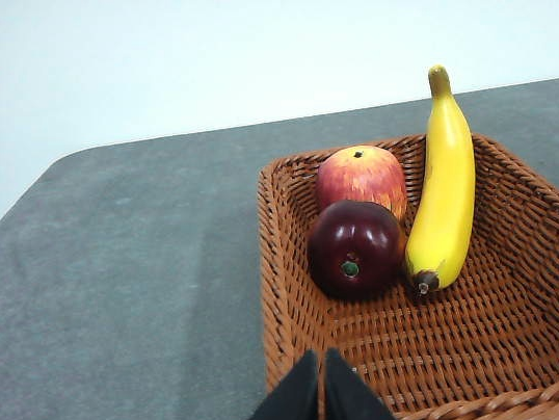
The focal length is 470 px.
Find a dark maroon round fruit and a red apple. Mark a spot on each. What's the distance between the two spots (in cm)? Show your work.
Dark maroon round fruit: pixel (355, 248), depth ~ 29.1 cm
Red apple: pixel (363, 177), depth ~ 33.6 cm
Gap in the image plane ~ 5.2 cm
Depth gap = 33.6 - 29.1 = 4.5 cm
Distance = sqrt(gap in the image plane**2 + depth gap**2) = sqrt(5.2**2 + 4.5**2) = 6.9 cm
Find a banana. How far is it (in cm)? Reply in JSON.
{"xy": [444, 177], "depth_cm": 34.4}
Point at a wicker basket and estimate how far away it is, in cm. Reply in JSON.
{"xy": [480, 355], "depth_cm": 27.1}
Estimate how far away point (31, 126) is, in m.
0.645
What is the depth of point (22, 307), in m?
0.370
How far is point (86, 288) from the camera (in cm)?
38.2
